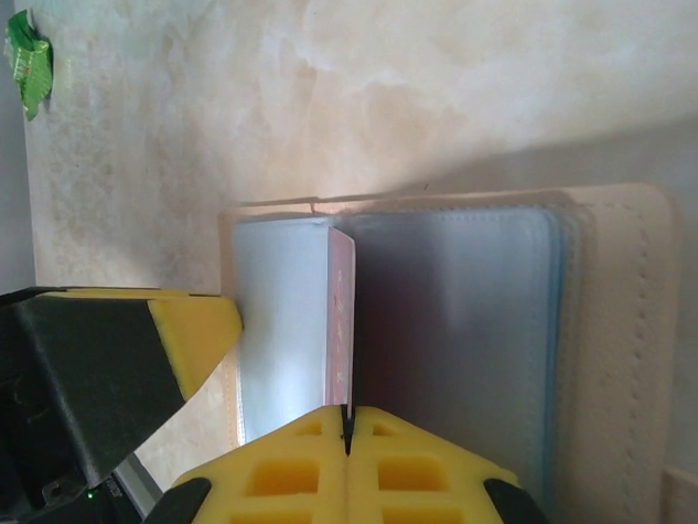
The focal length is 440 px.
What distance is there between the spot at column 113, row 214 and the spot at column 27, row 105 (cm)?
Close to 18.7 cm.
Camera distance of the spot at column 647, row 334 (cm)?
Depth: 8.0 cm.
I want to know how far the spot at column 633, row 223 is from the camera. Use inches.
It's about 3.2 in away.
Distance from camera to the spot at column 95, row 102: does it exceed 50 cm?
no
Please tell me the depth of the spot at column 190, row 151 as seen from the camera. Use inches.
I'd estimate 7.9 in.
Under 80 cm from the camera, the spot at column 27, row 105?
yes
